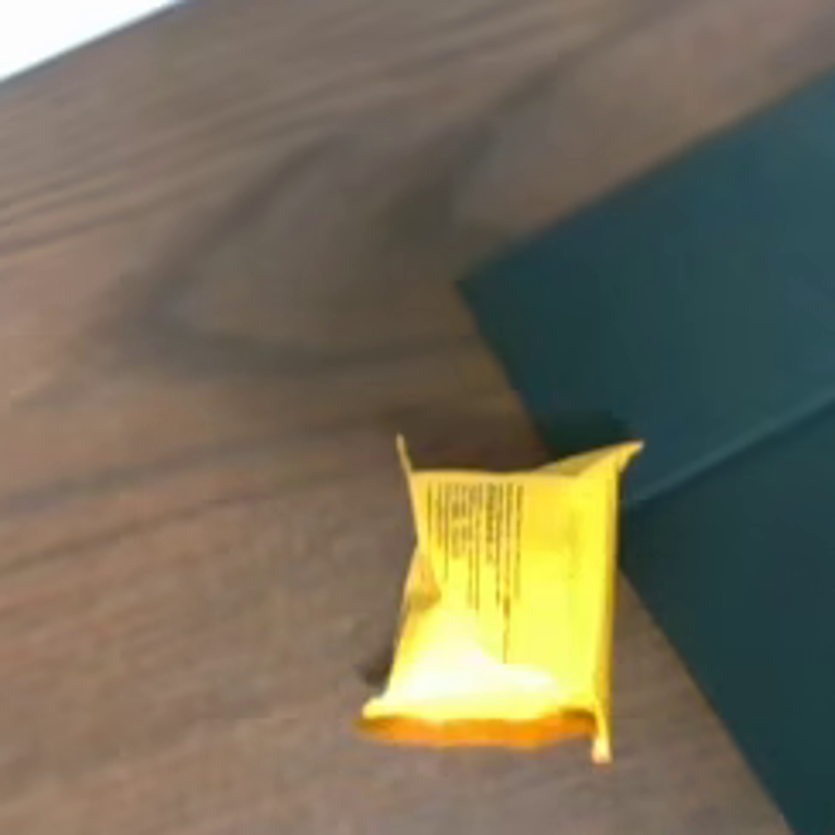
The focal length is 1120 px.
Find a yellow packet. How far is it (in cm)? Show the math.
Position in the image: (501, 651)
Opposite edges: (483, 742), (510, 473)
Span in the image = √((510 − 483)² + (742 − 473)²) = 270 px
True span ≈ 6.1 cm
Distance from the camera = focal length × true span / span in the image = 1120 × 6.1 / 270 = 25.3 cm
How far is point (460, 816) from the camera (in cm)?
26.5
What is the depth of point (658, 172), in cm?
29.4
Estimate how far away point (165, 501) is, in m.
0.298
